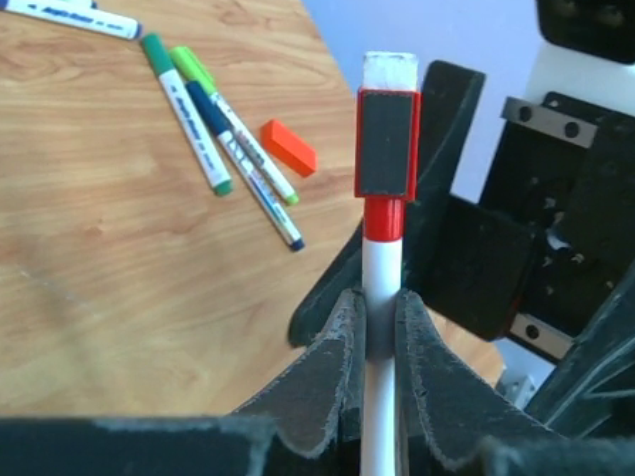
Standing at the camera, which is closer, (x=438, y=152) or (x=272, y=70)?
(x=438, y=152)

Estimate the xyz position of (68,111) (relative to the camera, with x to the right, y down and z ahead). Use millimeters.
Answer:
(-136, -70, 357)

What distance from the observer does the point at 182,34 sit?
18.94 inches

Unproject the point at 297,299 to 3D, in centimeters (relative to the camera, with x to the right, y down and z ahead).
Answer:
(-1.3, 4.3, 43.6)

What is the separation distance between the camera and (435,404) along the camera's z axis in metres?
0.082

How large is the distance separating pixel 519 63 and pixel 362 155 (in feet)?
1.933

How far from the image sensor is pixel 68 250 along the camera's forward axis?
0.315m

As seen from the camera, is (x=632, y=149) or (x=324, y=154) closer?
(x=632, y=149)

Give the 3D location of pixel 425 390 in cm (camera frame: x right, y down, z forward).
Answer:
(1.6, 2.2, 8.7)

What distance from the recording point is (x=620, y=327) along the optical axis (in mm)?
165

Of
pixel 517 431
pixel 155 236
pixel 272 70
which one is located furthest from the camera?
pixel 272 70

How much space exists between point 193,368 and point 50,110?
0.523ft

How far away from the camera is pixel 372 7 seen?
71.9 cm

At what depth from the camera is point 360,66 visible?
2.421 feet

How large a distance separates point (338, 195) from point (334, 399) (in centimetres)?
47.2

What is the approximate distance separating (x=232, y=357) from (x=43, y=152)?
0.487 ft

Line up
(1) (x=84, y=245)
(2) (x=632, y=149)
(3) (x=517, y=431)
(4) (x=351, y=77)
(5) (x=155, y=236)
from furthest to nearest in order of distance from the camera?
(4) (x=351, y=77), (5) (x=155, y=236), (1) (x=84, y=245), (2) (x=632, y=149), (3) (x=517, y=431)

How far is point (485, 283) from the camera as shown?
236 millimetres

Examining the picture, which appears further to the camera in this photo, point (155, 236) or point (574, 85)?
point (155, 236)

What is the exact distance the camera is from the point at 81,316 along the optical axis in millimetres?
303

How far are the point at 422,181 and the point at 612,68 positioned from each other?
0.265 feet

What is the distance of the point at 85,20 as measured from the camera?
1.289 ft
